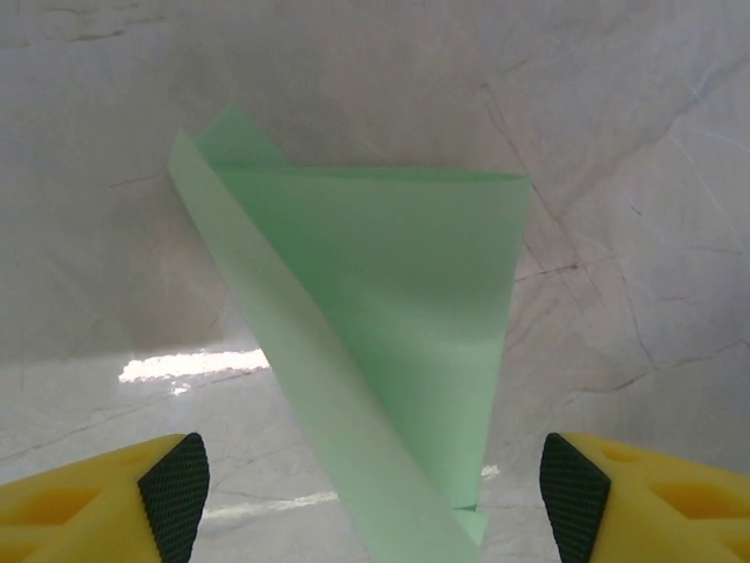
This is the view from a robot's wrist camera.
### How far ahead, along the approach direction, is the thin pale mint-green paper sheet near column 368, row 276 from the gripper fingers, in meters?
roughly 0.03 m

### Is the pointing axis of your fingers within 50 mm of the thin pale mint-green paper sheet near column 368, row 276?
yes

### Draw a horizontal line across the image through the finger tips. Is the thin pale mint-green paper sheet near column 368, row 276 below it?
no

